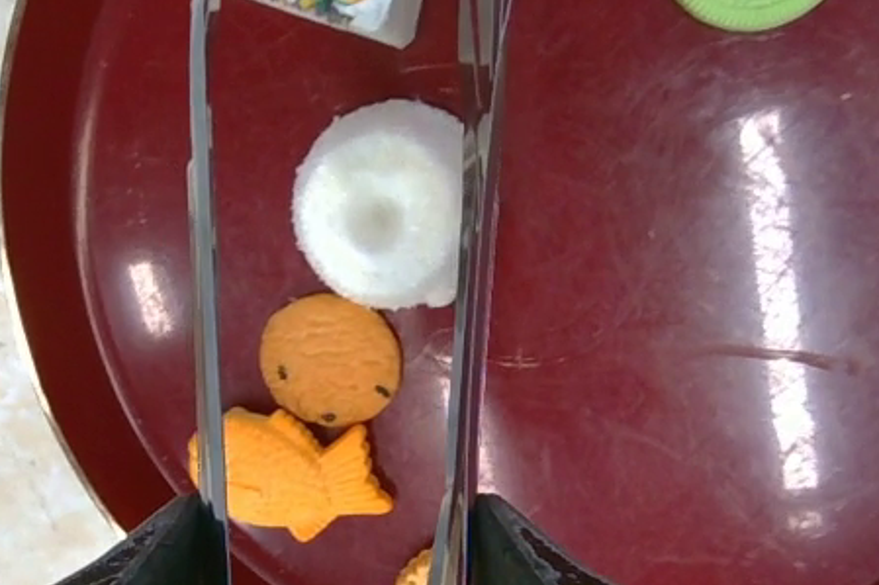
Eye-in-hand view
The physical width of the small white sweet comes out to 4.4 centimetres.
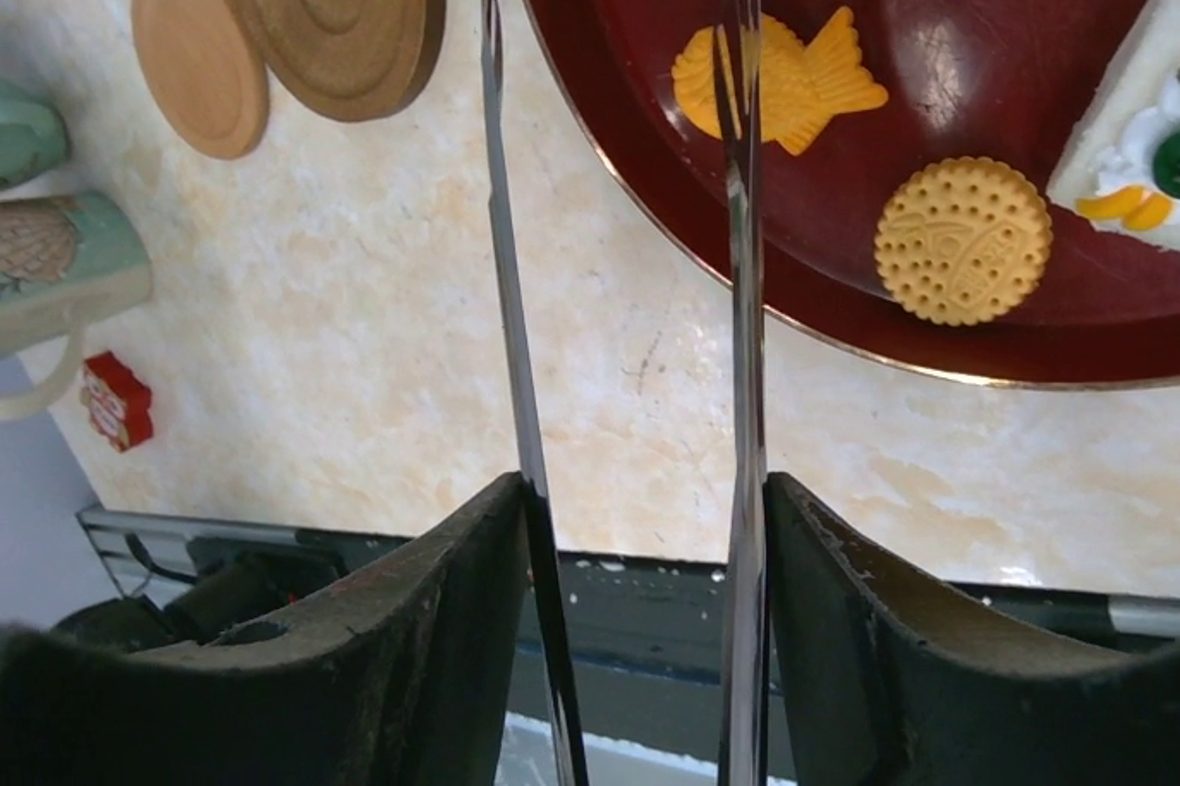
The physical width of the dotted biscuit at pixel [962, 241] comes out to 4.7 centimetres.
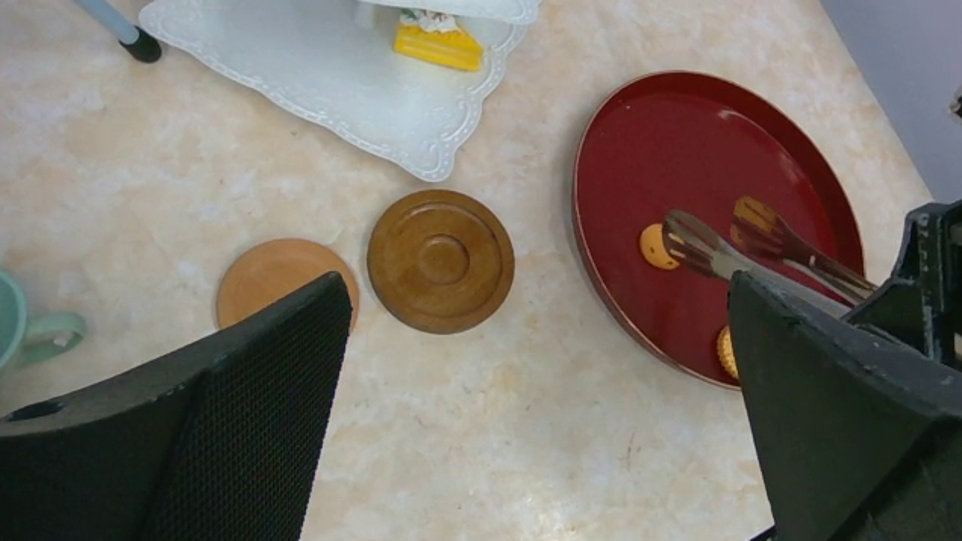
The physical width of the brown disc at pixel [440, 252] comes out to 10.7 centimetres.
